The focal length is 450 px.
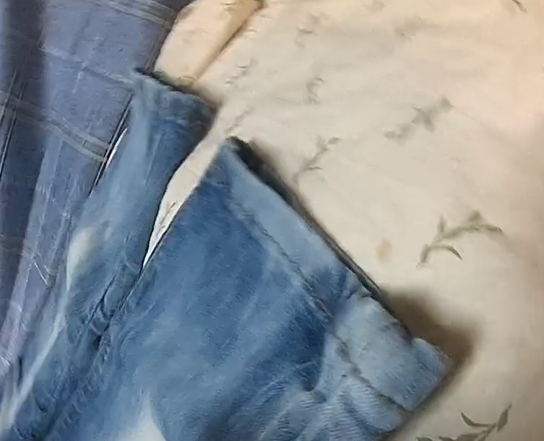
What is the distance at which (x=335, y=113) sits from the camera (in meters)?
0.189

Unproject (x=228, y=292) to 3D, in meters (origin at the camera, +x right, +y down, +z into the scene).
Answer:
(-0.017, 0.029, 0.173)

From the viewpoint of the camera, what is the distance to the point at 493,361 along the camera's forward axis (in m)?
0.102

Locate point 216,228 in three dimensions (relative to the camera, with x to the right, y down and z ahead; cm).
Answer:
(-2.4, 0.3, 19.3)

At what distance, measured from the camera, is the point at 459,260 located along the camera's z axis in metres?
0.122

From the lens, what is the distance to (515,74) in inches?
5.14

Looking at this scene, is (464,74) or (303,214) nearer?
(464,74)

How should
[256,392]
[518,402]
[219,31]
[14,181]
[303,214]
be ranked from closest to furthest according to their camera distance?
[518,402], [256,392], [303,214], [219,31], [14,181]

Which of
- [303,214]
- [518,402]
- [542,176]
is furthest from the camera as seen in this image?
[303,214]

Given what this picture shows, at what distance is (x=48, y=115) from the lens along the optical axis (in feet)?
1.405

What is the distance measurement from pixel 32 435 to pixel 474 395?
33.4 centimetres

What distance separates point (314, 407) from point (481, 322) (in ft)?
0.183

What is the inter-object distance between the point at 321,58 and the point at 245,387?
0.531 ft

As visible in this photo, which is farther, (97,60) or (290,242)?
(97,60)

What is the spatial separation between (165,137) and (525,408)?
0.237m

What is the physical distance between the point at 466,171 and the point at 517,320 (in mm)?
51

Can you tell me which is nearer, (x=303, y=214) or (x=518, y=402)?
(x=518, y=402)

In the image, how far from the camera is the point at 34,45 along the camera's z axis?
0.403m

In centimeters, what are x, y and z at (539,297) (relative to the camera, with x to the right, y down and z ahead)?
(7.1, 1.5, 10.1)

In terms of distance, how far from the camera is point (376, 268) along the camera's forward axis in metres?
0.142

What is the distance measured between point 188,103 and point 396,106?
0.132 metres

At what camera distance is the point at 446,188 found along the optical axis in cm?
13.5

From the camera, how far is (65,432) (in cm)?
25.1
